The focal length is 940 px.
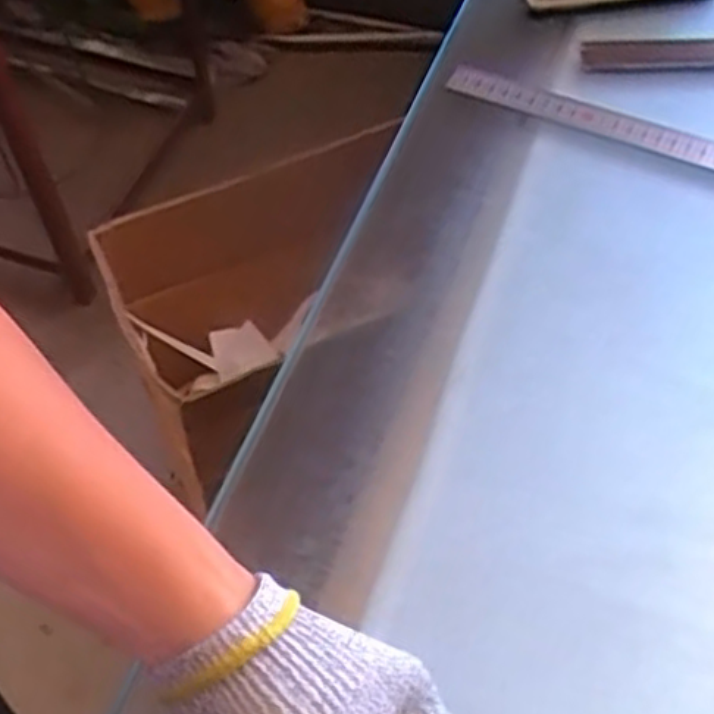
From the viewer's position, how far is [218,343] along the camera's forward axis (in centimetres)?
118.9

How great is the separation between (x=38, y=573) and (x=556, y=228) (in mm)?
388

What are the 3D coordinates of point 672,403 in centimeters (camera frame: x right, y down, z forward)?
(17.8, 2.6, 52.8)

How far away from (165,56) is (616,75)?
4.729ft

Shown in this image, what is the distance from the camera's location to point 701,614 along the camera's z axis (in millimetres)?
459

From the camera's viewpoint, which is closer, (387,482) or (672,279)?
(387,482)

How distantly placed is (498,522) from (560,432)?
66 millimetres

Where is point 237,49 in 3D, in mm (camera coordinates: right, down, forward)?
(-239, -612, 1959)

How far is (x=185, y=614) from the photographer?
338 mm

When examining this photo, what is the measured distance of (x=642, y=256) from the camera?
0.591 m

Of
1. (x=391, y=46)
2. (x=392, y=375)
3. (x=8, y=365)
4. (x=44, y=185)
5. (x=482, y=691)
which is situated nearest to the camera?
(x=8, y=365)

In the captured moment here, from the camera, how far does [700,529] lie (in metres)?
0.485

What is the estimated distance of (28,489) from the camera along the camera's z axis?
33.8 cm

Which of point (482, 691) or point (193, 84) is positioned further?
point (193, 84)

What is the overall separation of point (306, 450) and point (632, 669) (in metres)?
0.200

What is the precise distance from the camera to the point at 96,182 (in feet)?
6.540

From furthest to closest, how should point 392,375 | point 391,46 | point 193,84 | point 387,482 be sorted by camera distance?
point 391,46, point 193,84, point 392,375, point 387,482

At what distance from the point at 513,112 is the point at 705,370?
0.244m

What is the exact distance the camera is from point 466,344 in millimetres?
554

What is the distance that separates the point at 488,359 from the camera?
1.790 feet

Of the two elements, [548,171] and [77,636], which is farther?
[77,636]

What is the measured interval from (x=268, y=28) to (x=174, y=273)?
104.3 cm

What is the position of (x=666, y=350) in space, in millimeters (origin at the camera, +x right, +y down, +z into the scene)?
(181, -3, 550)
